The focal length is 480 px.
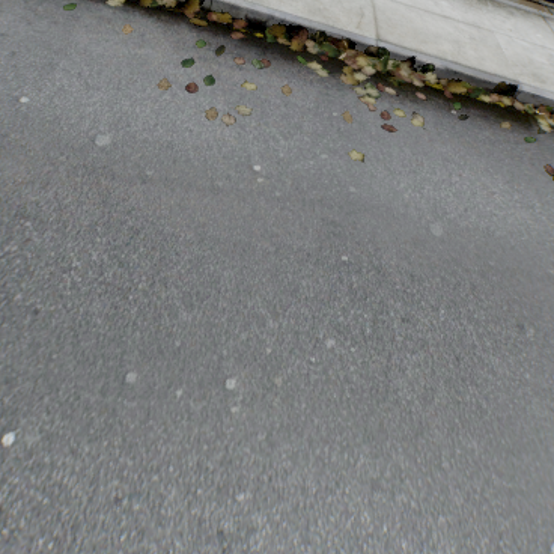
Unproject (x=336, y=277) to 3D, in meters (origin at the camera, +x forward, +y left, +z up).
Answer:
(3.21, -0.39, 0.02)

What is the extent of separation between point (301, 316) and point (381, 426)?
73 centimetres

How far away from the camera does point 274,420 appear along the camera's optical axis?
8.45 feet

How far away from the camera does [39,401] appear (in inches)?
91.8

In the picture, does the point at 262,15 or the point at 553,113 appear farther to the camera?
the point at 553,113

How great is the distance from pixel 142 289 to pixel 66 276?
16.4 inches

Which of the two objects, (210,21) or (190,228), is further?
(210,21)

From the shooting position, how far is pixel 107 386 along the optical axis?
2448 millimetres

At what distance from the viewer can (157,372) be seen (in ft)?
8.36

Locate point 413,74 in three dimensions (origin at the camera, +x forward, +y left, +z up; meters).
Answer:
(5.11, -1.53, 2.28)

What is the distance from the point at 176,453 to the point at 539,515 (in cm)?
186

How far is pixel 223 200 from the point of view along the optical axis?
131 inches

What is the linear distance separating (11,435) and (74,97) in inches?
97.8

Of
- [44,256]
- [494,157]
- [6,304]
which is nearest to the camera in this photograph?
[6,304]

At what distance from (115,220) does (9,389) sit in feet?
3.67

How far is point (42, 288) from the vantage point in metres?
2.63

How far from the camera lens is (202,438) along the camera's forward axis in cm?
244

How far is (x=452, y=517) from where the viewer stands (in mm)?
2555

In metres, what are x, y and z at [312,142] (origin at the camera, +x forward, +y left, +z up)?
(3.98, -0.30, 1.16)

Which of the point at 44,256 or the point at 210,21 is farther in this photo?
the point at 210,21

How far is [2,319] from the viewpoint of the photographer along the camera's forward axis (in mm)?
2482

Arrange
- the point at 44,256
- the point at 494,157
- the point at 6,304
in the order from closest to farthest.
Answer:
the point at 6,304, the point at 44,256, the point at 494,157

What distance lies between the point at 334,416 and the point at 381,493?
1.31 feet
